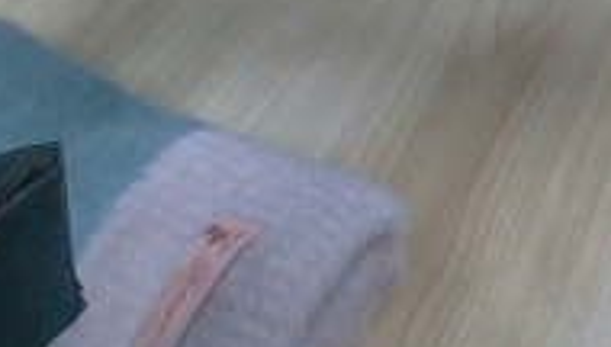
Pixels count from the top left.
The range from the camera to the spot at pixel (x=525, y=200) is 16.8 cm.
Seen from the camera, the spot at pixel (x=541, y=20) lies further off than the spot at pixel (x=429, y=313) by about 4.9 cm.
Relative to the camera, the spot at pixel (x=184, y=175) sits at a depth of 17.8 cm.
